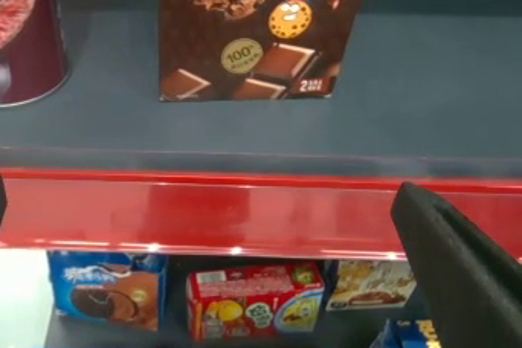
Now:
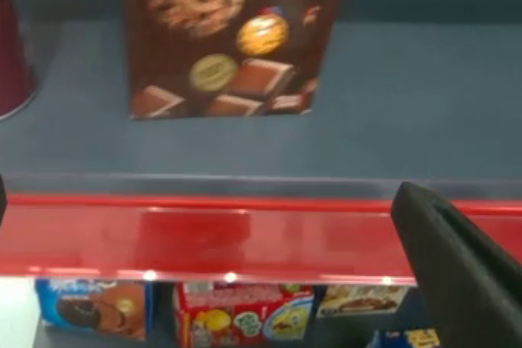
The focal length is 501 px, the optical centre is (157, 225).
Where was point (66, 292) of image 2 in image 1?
[81, 281]
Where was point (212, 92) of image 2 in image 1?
[240, 75]
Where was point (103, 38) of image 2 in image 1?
[130, 27]
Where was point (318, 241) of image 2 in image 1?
[332, 217]
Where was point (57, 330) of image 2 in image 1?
[71, 319]
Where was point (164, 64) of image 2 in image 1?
[194, 48]
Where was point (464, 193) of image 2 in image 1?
[474, 172]
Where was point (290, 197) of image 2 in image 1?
[313, 174]
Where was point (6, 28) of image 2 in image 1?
[45, 11]
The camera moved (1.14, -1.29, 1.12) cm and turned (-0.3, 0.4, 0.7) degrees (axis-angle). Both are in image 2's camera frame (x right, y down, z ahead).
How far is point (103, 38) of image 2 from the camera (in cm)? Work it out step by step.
Same point in image 1: (130, 27)
Lens distortion: small
Corrected for the turn = (130, 27) rotated by (0.3, -0.4, -0.7) degrees = (124, 24)
Parallax in x = 124 - 103 = 21 px
Pixels from centre = 124 - 157 = -33 px
Depth = (focal length * move right - pixels from centre * move ahead) / parallax = (501 * 1.14 - (-33) * 1.12) / 21 = (571.14 - (-36.96)) / 21 = 608.1 / 21 = 29.0 cm
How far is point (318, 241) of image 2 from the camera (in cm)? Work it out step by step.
Same point in image 1: (332, 217)
Lens distortion: small
Corrected for the turn = (332, 217) rotated by (0.3, -0.4, -0.7) degrees = (328, 212)
Parallax in y = 212 - 241 = -29 px
Pixels from centre = 212 - 225 = -13 px
Depth = (focal length * move down - pixels from centre * move ahead) / parallax = (501 * (-1.29) - (-13) * 1.12) / (-29) = (-646.29 - (-14.56)) / (-29) = -631.73 / (-29) = 21.8 cm
